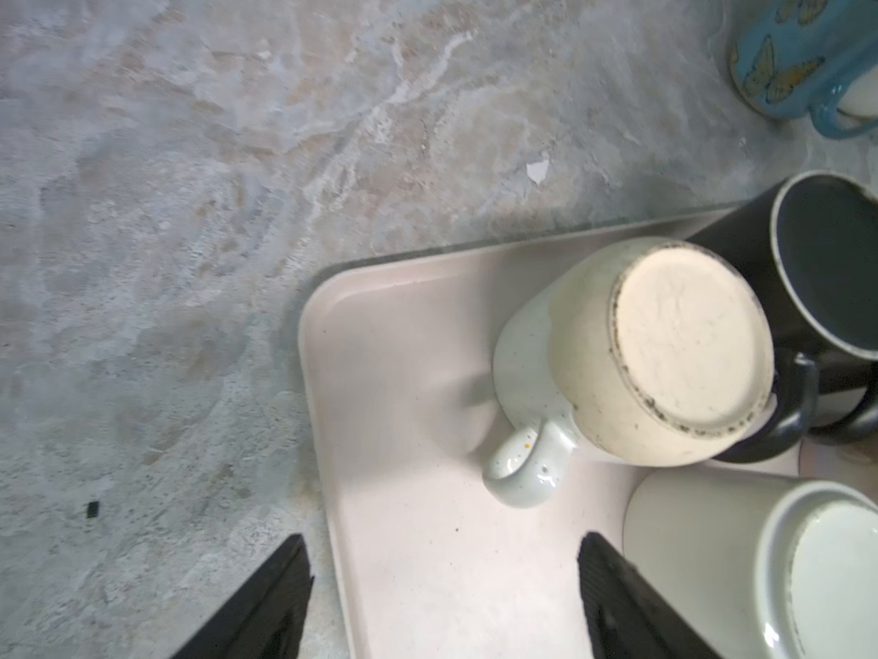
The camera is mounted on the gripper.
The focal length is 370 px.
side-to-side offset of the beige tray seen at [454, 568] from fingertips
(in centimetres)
Looks like 0.8 centimetres to the right.

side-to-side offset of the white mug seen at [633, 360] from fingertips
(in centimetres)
Looks like 6.8 centimetres to the right.

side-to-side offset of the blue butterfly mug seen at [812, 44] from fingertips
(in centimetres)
Looks like 26.4 centimetres to the right.

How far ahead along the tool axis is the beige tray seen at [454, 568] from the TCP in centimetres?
I'd say 5.9 centimetres.

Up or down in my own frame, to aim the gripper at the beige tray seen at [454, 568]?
Move the gripper down.

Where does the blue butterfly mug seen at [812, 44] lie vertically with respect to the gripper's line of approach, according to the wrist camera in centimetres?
Should be 14.4 centimetres up.

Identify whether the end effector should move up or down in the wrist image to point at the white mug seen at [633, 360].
Nudge it up.

